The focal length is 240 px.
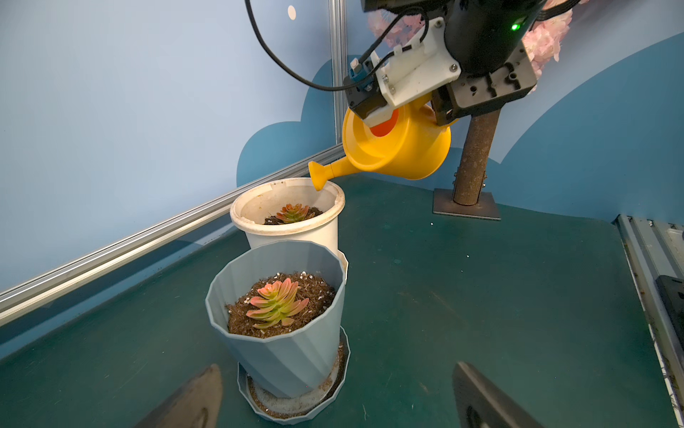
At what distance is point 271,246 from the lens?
290mm

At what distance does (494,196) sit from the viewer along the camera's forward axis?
633 mm

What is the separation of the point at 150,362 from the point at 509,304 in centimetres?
50.8

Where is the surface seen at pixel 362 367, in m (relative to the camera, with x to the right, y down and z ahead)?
(0.030, 0.156, 0.292)

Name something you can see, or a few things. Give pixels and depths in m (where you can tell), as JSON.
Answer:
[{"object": "soil", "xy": [271, 222]}, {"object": "white pot", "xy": [297, 234], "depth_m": 0.299}, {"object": "desk", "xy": [481, 296], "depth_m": 0.371}]

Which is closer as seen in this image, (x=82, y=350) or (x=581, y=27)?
(x=82, y=350)

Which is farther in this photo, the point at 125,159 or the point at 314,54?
the point at 314,54

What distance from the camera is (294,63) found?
59.3 cm

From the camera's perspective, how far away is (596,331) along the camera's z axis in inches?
12.57

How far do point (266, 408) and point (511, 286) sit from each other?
39.2 centimetres

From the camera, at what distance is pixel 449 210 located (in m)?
0.568

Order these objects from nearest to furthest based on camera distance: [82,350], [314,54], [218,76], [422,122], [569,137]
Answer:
[422,122]
[82,350]
[218,76]
[569,137]
[314,54]

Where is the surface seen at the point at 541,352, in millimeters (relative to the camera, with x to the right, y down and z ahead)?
(256, 142, 299)

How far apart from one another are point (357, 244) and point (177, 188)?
14.30 inches

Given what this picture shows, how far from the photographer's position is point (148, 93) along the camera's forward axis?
1.285 feet

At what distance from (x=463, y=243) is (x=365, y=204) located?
0.242 metres

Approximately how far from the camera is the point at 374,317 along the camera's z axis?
0.348m

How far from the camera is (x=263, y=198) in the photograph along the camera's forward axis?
395mm
